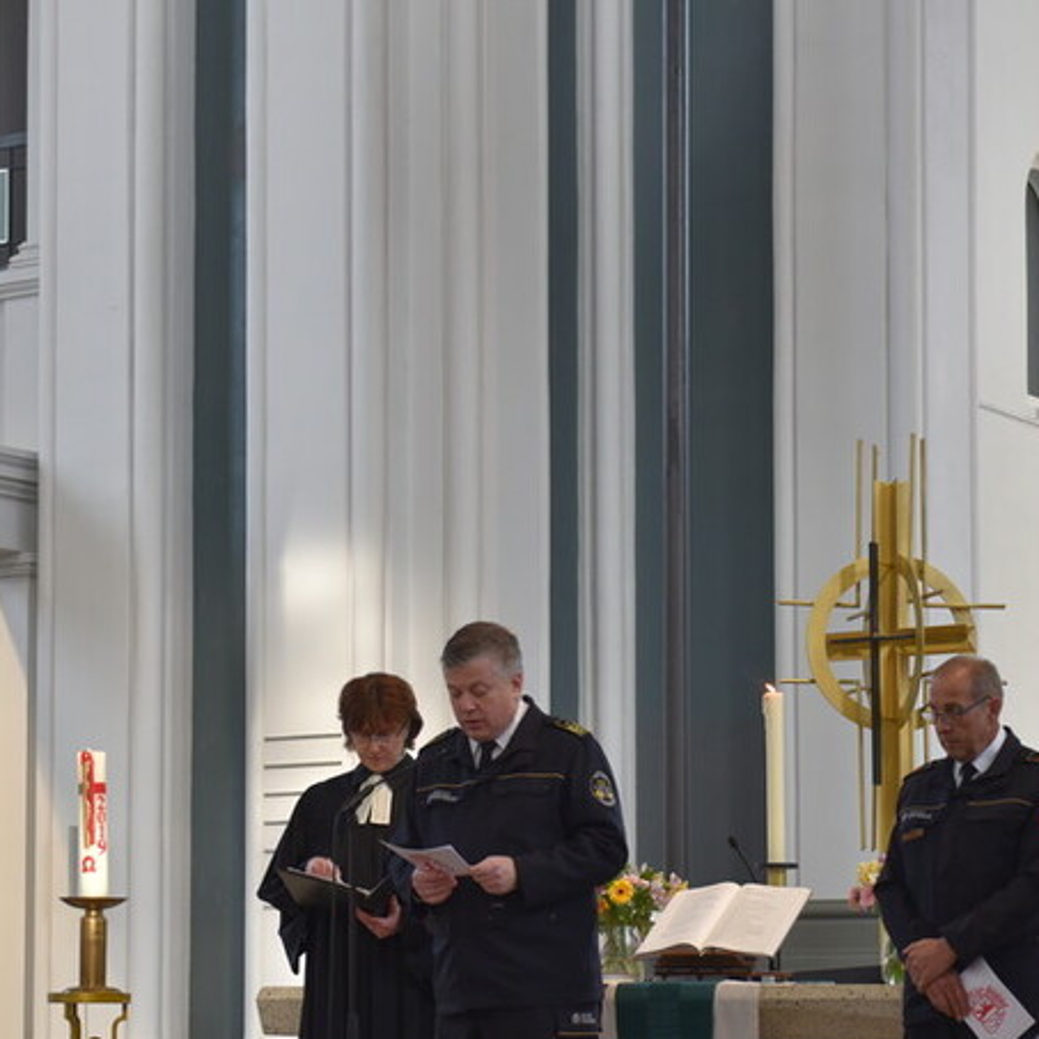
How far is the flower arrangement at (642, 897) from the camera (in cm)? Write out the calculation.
Edge pixels: (661, 870), (605, 934)
Actual size ≈ 24.6 cm
Size in the image = √((661 − 605)² + (934 − 870)²) = 85 px
Focal length ≈ 2740 px
Depth = focal length × actual size / size in the image = 2740 × 24.6 / 85 = 793.0 cm
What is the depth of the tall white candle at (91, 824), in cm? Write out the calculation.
Edge pixels: (92, 750), (92, 898)
Actual size ≈ 36.9 cm
Size in the image = 898 − 750 = 148 px
Depth = focal length × actual size / size in the image = 2740 × 36.9 / 148 = 683.1 cm
